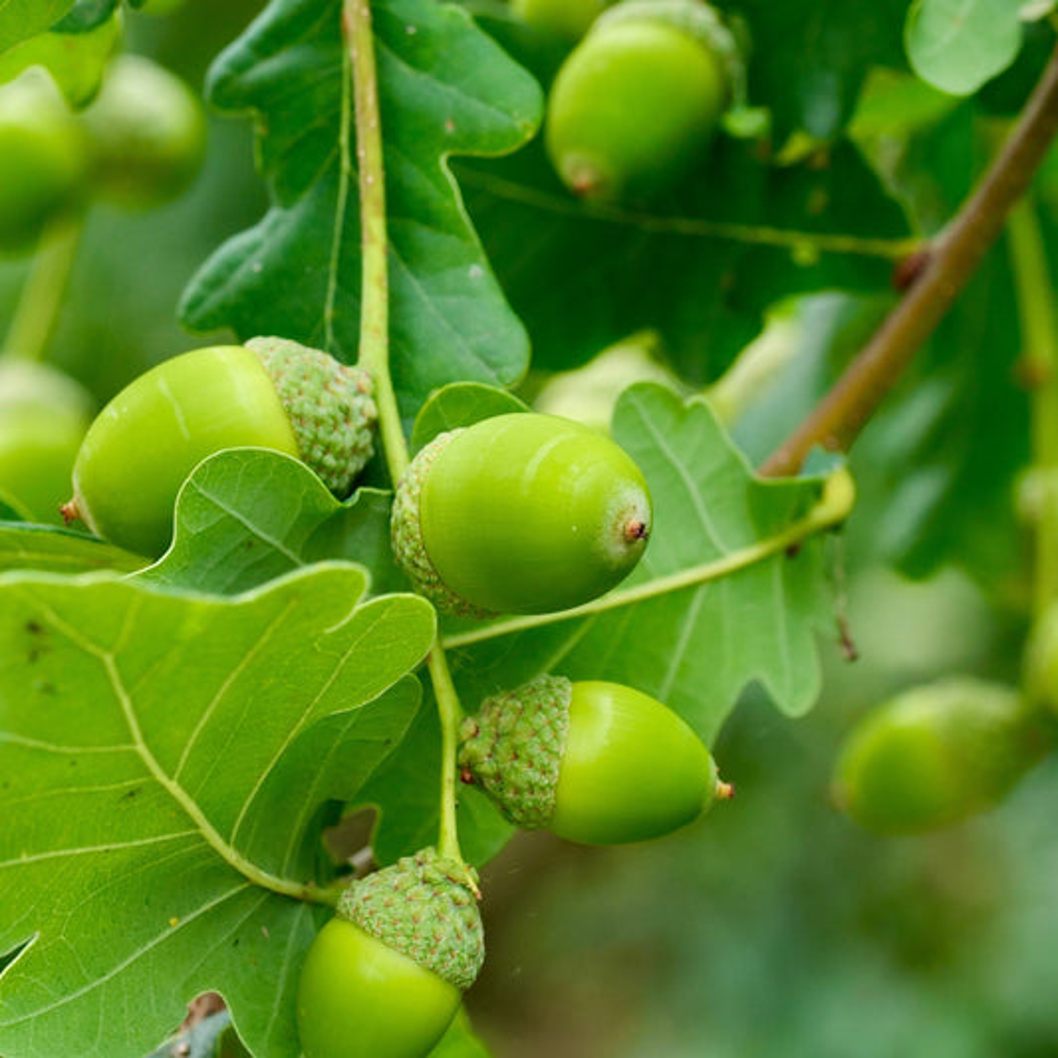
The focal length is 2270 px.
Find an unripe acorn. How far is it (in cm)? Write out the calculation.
Pixel: (215, 421)
Edge pixels: (76, 481), (370, 378)
Size in the image = √((370 - 76)² + (481 - 378)²) = 312 px
Physical size ≈ 2.3 cm
Distance = focal length · physical size / size in the image = 2270 · 2.3 / 312 = 16.7 cm
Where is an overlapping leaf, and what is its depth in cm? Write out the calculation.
Pixel: (660, 628)
Edge pixels: (378, 842), (818, 481)
Size in the image = √((818 - 378)² + (842 - 481)²) = 569 px
Physical size ≈ 4.9 cm
Distance = focal length · physical size / size in the image = 2270 · 4.9 / 569 = 19.5 cm
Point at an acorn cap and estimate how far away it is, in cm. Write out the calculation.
Pixel: (413, 532)
Edge pixels: (415, 455), (437, 608)
Size in the image = √((437 - 415)² + (608 - 455)²) = 155 px
Physical size ≈ 1.1 cm
Distance = focal length · physical size / size in the image = 2270 · 1.1 / 155 = 16.1 cm
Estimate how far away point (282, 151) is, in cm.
20.8
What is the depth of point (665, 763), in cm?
16.2
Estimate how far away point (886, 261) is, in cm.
25.0
